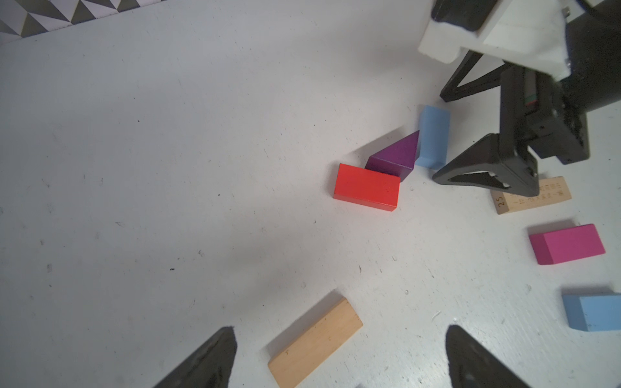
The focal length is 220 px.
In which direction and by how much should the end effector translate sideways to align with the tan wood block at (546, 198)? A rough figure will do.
Estimate: 9 inches right.
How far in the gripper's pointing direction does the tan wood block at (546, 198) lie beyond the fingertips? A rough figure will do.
5 inches ahead.
